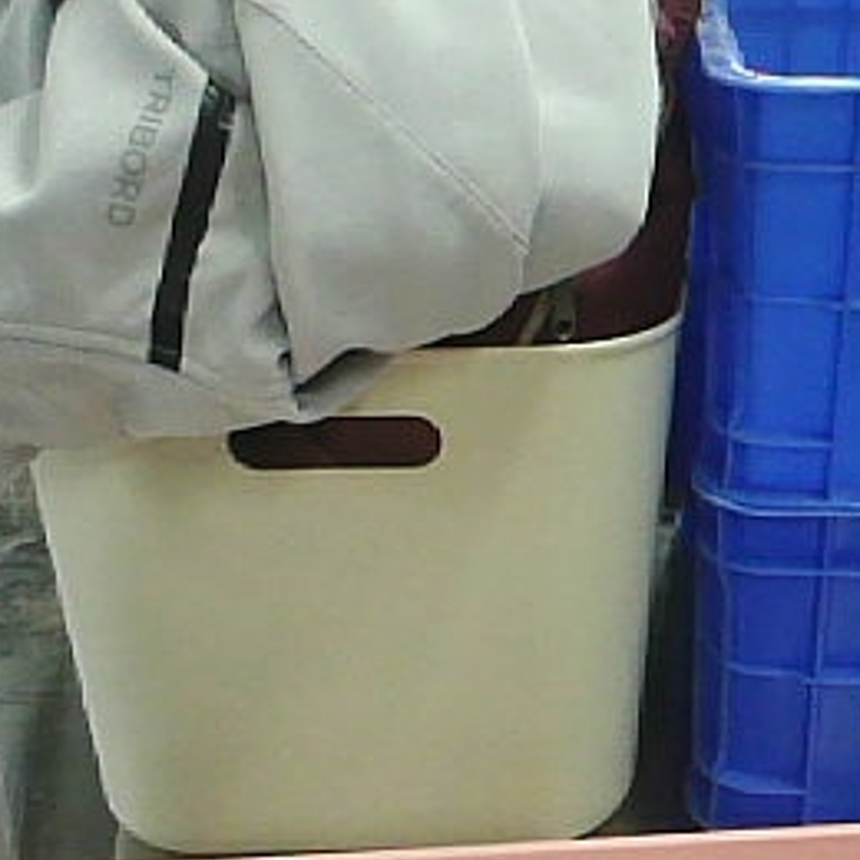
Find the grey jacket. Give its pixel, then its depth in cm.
(299, 77), 45.9 cm
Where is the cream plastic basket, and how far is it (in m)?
(415, 606), 0.626 m
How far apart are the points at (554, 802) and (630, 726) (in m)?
0.04
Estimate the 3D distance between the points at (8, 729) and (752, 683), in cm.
37.0
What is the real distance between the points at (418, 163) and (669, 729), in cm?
37.4
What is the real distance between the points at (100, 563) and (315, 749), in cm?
11.2
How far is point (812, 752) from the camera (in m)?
0.67
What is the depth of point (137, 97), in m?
0.47
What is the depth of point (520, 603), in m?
0.63
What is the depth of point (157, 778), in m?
0.66
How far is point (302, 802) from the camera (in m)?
0.66
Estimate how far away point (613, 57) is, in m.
0.53
